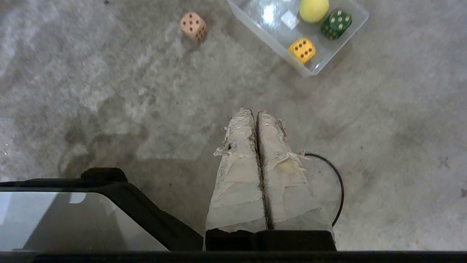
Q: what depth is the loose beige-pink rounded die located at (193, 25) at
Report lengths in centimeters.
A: Approximately 54.4 centimeters.
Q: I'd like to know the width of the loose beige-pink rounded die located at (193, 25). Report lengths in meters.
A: I'd put it at 0.067 meters.
